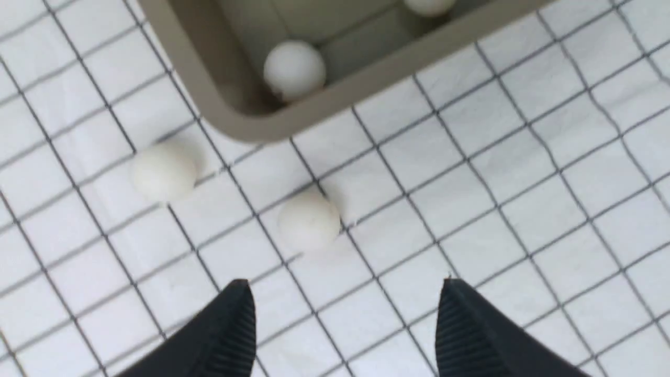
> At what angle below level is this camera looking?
87°
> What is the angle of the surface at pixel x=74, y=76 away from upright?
90°
